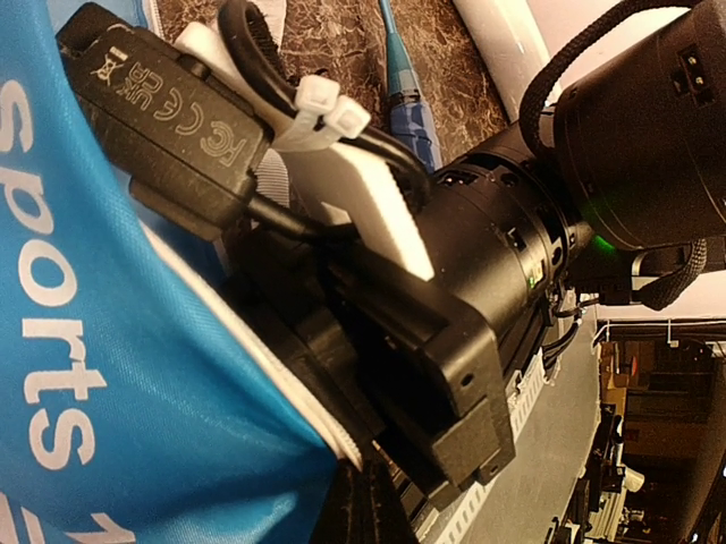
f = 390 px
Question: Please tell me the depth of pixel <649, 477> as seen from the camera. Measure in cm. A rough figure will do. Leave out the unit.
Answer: 300

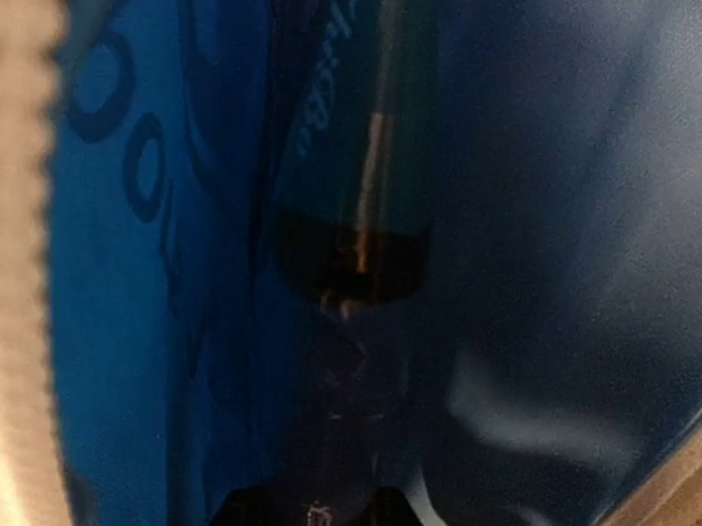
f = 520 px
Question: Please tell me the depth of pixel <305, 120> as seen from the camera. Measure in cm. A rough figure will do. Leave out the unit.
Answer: 7

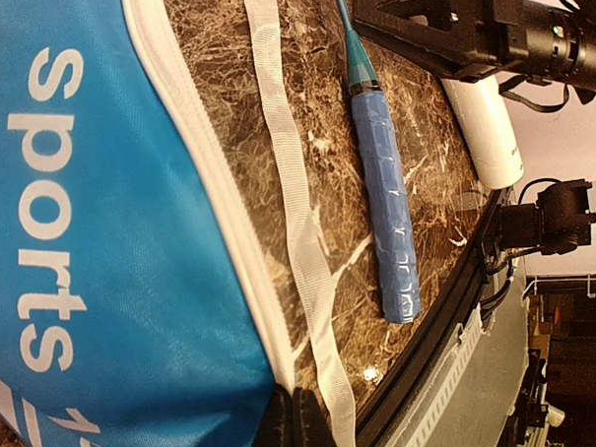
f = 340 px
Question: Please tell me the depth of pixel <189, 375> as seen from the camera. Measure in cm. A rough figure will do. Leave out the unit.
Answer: 11

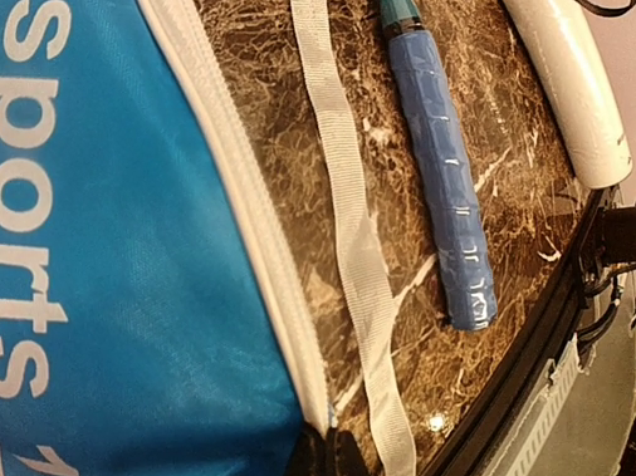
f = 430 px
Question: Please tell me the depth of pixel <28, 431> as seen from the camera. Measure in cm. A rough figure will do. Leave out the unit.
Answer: 9

